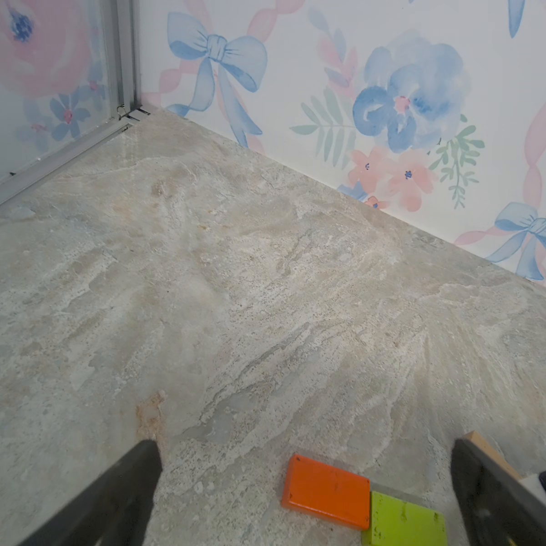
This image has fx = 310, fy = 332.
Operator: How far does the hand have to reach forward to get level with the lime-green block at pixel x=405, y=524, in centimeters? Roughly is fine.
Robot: 6 centimeters
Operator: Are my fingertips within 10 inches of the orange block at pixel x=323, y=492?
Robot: Yes
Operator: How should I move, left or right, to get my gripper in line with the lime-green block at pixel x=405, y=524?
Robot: Right
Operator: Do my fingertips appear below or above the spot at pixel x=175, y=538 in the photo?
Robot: Above
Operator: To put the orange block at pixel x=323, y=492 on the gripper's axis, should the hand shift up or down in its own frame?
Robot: Down
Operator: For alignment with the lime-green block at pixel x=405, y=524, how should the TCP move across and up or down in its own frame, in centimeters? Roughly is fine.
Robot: 7 centimeters to the right, then 15 centimeters down
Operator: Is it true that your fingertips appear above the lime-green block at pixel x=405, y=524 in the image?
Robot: Yes
